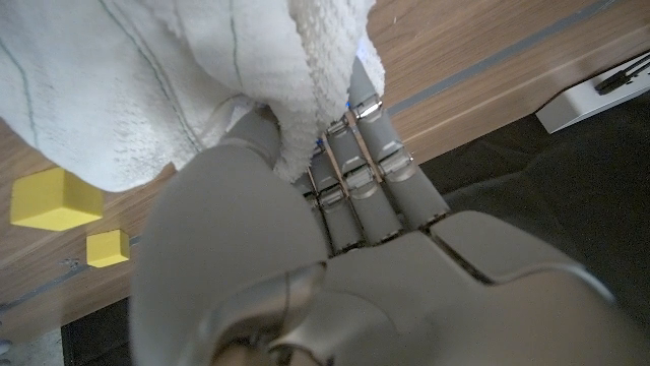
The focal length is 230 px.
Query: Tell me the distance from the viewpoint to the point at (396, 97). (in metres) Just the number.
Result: 0.214
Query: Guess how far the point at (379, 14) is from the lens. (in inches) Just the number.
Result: 5.0
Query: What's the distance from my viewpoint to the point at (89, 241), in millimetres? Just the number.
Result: 223
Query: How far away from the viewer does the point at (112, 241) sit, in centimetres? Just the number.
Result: 22.8
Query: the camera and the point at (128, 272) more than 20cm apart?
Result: yes
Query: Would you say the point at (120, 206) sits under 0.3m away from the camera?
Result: yes
